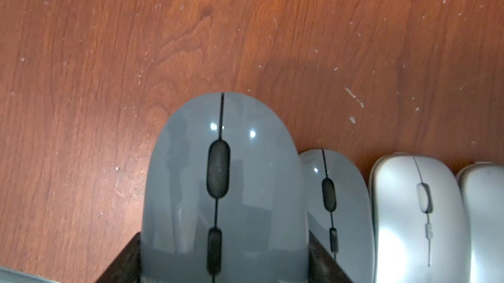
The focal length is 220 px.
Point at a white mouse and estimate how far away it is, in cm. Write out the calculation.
Location: (420, 221)
Opposite edges: (375, 236), (468, 235)
Size in pixels = sqrt((468 - 375)^2 + (236 - 235)^2) = 93 px
Physical size ≈ 6.2 cm
Depth = focal length * physical size / size in pixels = 220 * 6.2 / 93 = 14.7 cm
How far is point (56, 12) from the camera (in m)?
0.162
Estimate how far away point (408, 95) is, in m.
0.163
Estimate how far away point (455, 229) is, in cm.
14.5
